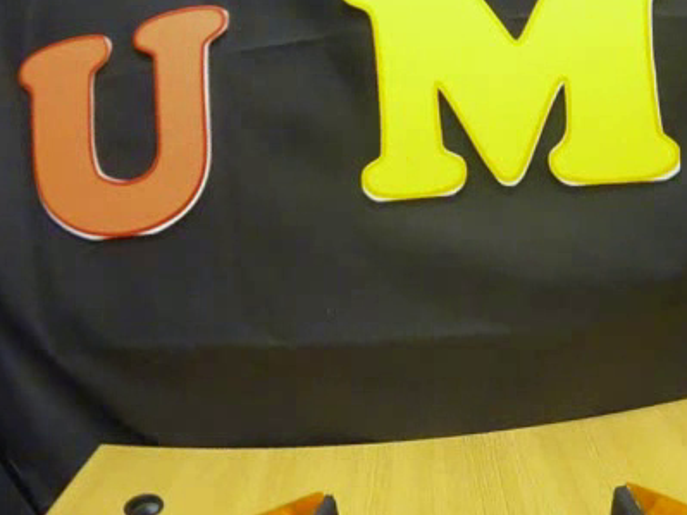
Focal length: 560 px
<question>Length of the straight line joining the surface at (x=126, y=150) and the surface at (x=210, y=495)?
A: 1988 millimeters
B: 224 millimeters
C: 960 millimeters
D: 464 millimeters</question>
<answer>D: 464 millimeters</answer>
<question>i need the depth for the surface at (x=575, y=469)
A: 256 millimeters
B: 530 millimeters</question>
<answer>B: 530 millimeters</answer>
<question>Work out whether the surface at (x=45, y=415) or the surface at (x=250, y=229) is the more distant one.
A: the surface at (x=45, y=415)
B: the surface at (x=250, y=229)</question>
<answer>A: the surface at (x=45, y=415)</answer>
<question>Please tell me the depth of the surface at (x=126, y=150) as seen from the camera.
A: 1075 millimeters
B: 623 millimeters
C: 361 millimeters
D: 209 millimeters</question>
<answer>B: 623 millimeters</answer>
